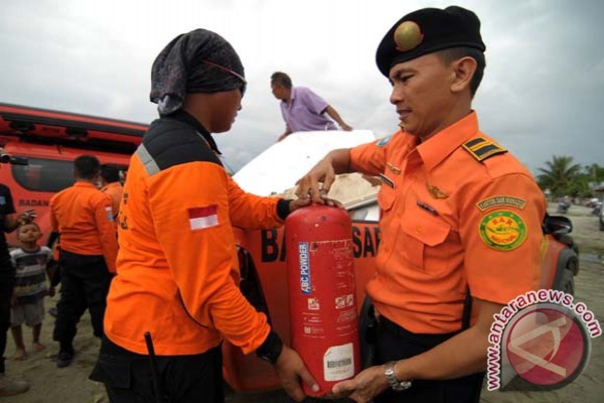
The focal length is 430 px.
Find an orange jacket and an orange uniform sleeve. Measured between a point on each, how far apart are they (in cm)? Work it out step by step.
Orange jacket: pixel (182, 249), depth ~ 101.1 cm
Orange uniform sleeve: pixel (203, 250), depth ~ 101.2 cm
Offset across the image ~ 5.0 cm
Depth offset = 101.2 - 101.1 = 0.1 cm
Straight-line distance = sqrt(offset across the image**2 + depth offset**2) = sqrt(5.0**2 + 0.1**2) = 5.0 cm
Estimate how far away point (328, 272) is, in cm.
121.0
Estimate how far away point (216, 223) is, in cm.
103.1
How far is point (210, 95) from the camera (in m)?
1.194
